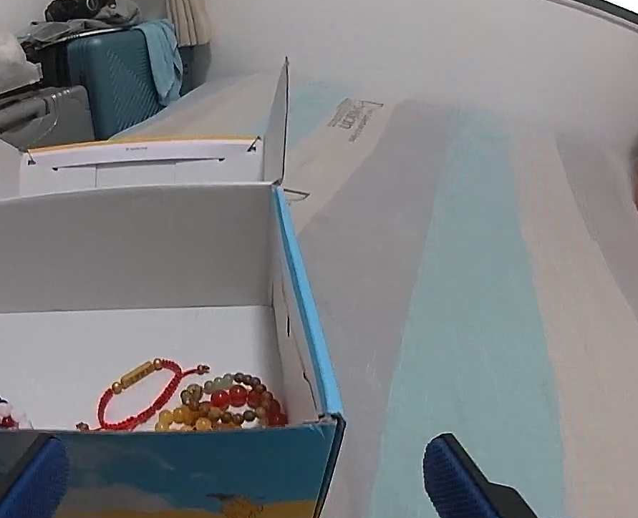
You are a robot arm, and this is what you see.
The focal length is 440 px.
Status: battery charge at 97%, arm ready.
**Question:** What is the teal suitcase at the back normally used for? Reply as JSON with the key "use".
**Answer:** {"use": "carrying clothes and belongings when travelling"}

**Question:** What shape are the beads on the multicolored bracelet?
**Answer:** Round

**Question:** How much greater is the camera distance to the striped bed at (x=490, y=353) than to pixel (x=11, y=211)? (Unit: cm) Roughly is fine. Just the number.
**Answer:** 6

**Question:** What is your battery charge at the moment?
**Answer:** 97%

**Question:** Where along the depth axis is pixel (x=97, y=24), counting from the camera? (Unit: cm) Roughly is fine. Just the number.
**Answer:** 93

**Question:** What is the depth value of pixel (x=149, y=372)? (Unit: cm) Roughly is fine. Just the number.
**Answer:** 31

**Question:** Which is further off, pixel (x=25, y=144) or pixel (x=145, y=197)?
**Answer:** pixel (x=25, y=144)

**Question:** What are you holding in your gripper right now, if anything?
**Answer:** Nothing

